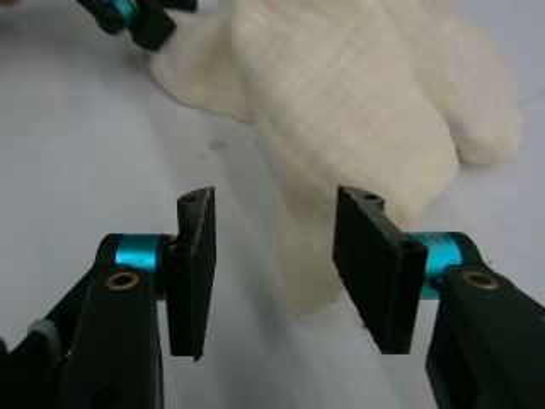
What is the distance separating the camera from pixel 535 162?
0.183 metres

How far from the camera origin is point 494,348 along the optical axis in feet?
0.183

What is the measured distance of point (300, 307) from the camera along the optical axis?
0.134 m

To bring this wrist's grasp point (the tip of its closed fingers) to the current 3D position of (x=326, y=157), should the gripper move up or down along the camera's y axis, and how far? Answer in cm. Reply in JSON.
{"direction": "up", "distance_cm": 2.6}

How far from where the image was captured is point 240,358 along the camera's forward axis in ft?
0.405

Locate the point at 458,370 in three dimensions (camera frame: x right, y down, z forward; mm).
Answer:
(33, 29, 69)

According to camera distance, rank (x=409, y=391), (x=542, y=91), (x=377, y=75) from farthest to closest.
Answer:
(x=542, y=91), (x=377, y=75), (x=409, y=391)

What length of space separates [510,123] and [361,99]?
80 millimetres

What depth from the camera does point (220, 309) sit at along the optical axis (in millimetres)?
134

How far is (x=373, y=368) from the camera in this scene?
0.411 feet

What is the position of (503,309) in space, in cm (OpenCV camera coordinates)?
(3.8, 1.7, 6.4)

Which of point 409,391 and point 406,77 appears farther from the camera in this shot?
point 406,77

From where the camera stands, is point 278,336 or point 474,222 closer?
point 278,336

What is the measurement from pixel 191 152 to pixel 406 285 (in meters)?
0.128

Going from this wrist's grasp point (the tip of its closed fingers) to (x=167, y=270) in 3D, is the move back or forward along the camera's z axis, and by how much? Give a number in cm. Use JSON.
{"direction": "back", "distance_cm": 4.0}

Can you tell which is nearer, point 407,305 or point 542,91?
point 407,305

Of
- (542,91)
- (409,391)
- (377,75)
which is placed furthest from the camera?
(542,91)

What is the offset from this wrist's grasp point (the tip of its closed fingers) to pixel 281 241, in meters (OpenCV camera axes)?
(0.005, 0.006, 0.032)

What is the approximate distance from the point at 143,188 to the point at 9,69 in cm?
14.0

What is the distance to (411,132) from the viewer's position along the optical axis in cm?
13.9

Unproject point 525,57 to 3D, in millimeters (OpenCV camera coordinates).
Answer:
(148, -87, 232)

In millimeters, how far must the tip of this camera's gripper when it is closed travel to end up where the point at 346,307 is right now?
41

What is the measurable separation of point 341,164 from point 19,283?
13.1 centimetres

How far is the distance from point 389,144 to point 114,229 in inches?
4.46

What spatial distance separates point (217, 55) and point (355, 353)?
5.79 inches

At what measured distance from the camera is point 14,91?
20.2 centimetres

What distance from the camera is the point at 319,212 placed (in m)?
0.143
